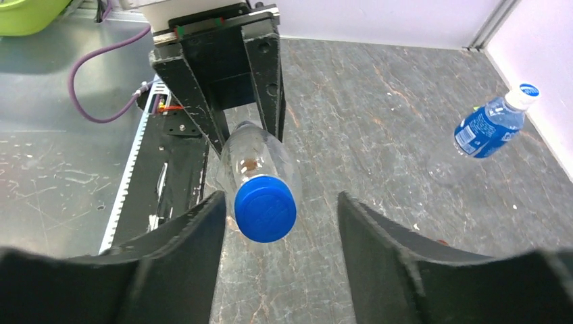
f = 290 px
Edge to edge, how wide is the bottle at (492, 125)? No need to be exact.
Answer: approximately 64 mm
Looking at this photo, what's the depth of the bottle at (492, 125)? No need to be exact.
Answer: approximately 401 mm
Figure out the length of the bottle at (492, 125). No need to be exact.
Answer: approximately 214 mm
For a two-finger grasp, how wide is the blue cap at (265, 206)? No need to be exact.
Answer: approximately 29 mm
